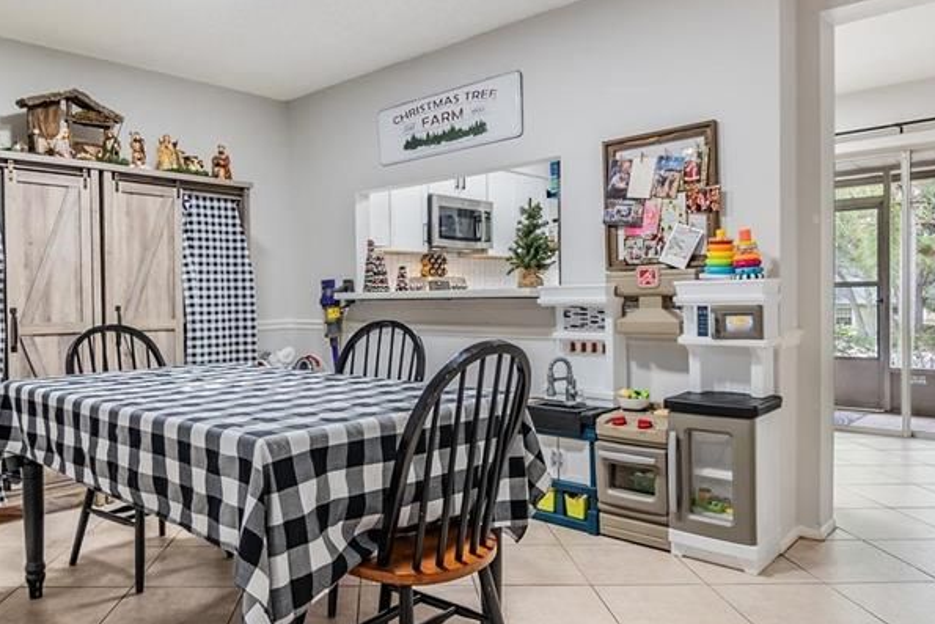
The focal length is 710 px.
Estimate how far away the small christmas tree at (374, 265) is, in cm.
489.1
